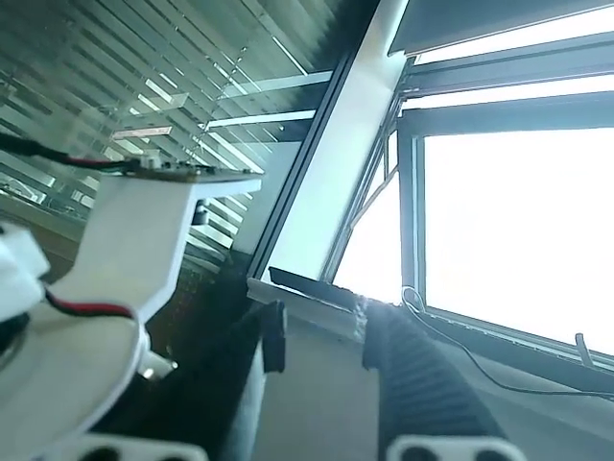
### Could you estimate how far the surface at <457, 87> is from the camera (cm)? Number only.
72.1

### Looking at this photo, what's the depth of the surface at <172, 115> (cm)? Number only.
63.4

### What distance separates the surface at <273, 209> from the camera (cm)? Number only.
71.8

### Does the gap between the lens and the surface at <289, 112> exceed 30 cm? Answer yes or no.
Yes.

